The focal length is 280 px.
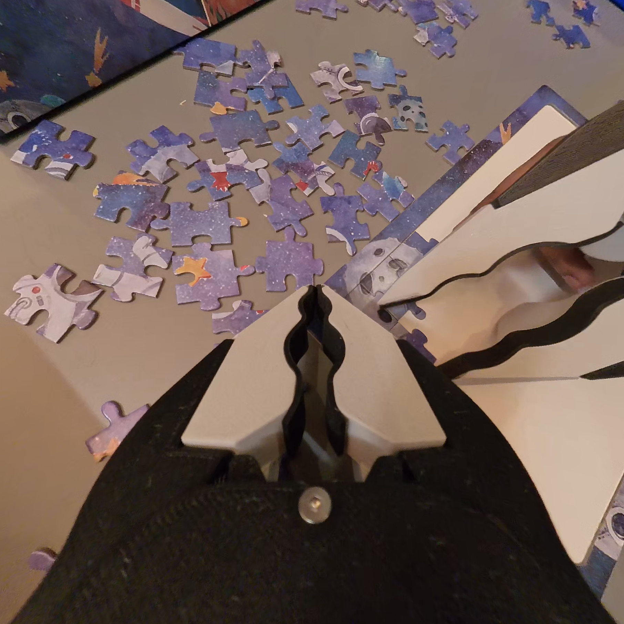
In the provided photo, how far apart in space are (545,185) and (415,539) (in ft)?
0.396

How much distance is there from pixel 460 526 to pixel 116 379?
0.479 ft

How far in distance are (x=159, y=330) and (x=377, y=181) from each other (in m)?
0.161

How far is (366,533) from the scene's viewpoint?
0.151 feet

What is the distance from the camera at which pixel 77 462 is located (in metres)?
0.122

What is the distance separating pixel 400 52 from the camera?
0.729 ft

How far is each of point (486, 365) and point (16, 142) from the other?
26.9 cm

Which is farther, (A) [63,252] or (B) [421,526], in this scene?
(A) [63,252]

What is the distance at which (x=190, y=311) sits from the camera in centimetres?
14.6

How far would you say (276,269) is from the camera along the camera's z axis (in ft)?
0.520

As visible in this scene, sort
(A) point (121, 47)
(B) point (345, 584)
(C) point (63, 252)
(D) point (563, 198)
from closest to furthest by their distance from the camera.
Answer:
(B) point (345, 584)
(D) point (563, 198)
(C) point (63, 252)
(A) point (121, 47)

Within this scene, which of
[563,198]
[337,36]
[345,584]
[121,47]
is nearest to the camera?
[345,584]

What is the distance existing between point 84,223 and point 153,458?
0.146m

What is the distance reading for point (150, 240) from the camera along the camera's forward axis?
152 millimetres

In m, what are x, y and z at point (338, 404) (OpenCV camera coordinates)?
(0.007, 0.025, 0.073)

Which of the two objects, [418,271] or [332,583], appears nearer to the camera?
[332,583]

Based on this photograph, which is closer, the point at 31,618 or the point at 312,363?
the point at 31,618

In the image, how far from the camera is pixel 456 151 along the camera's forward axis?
0.202 m

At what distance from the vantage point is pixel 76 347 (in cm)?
13.4

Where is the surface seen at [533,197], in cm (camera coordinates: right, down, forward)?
(8.3, -4.3, 10.2)

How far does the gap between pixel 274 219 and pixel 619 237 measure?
0.516 feet

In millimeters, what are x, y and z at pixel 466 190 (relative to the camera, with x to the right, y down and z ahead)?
(109, -86, 194)

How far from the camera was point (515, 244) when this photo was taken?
0.108 m
